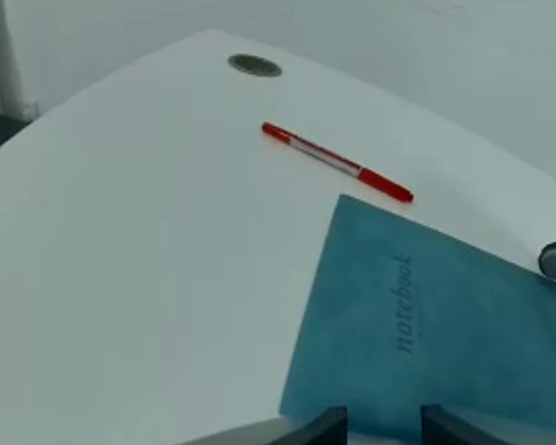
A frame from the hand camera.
Query: Which has the lower depth value, the spot at (x=249, y=390) or the spot at (x=145, y=3)?
Result: The spot at (x=249, y=390), it seems.
Query: Estimate the distance that separates the spot at (x=236, y=32) and the spot at (x=129, y=261).
Result: ~25.8 inches
Query: I'd like the distance from the camera to the spot at (x=236, y=32).
Result: Estimated at 25.9 inches.
Query: Camera distance of the spot at (x=129, y=261)?
Result: 6.3 inches.
Query: Tell me the distance between the camera and the spot at (x=362, y=220).
Result: Approximately 8.2 inches.
Query: Tell me: the spot at (x=242, y=375) or the spot at (x=521, y=17), which is nearer the camera?
Result: The spot at (x=242, y=375) sits closer.
